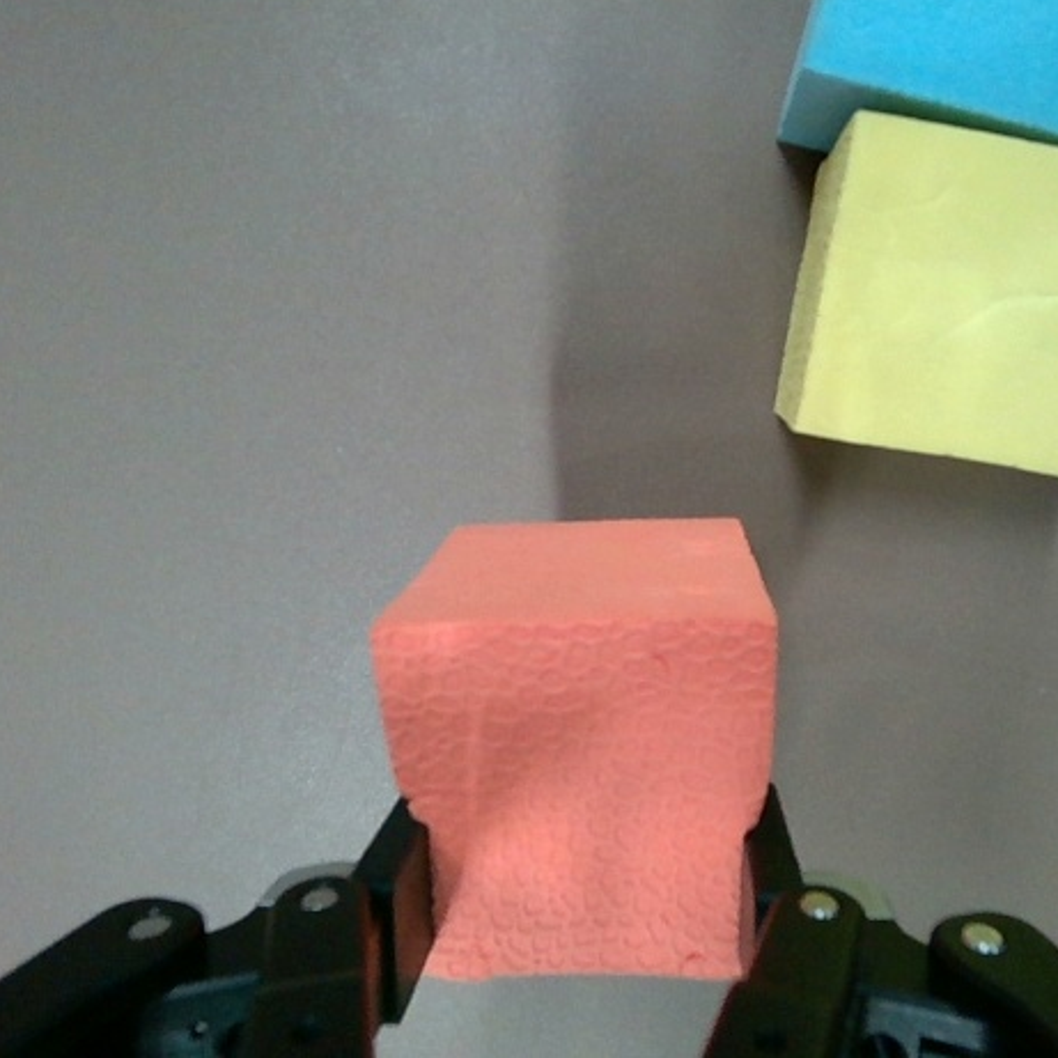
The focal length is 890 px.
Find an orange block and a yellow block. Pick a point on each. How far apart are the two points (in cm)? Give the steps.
Orange block: pixel (577, 673), depth: about 12.8 cm
Yellow block: pixel (985, 276), depth: about 16.5 cm
Gap across the image: about 9.9 cm
Depth gap = 16.5 - 12.8 = 3.7 cm
Total distance = sqrt(gap across the image^2 + depth gap^2) = sqrt(9.9^2 + 3.7^2) = 10.6 cm
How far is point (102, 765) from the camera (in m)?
0.246
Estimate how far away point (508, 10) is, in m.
0.209
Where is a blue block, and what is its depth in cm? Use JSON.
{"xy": [1024, 47], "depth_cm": 15.9}
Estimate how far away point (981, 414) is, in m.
0.169
